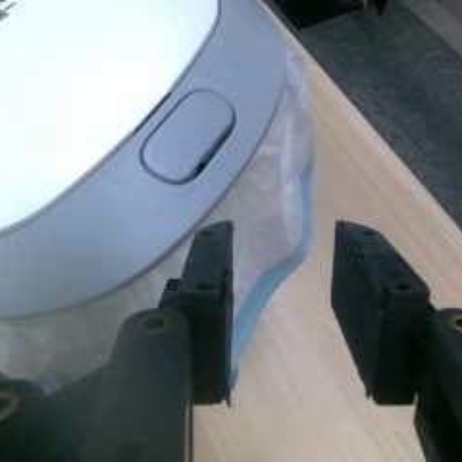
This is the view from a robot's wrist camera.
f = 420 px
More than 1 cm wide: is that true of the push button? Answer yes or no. yes
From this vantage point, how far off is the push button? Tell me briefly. The depth is 14.7 cm.
